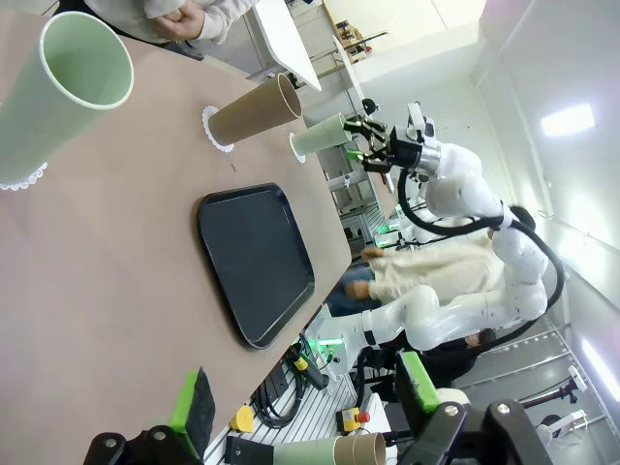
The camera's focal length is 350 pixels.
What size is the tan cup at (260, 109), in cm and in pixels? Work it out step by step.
Real span: about 17.2 cm
Opposite edges: (212, 134), (296, 92)
Span in pixels = sqrt((296 - 212)^2 + (134 - 92)^2) = 94 px
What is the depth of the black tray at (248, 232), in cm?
63.7
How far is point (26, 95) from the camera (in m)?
0.163
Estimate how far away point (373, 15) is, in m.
3.818
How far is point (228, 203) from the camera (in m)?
0.598
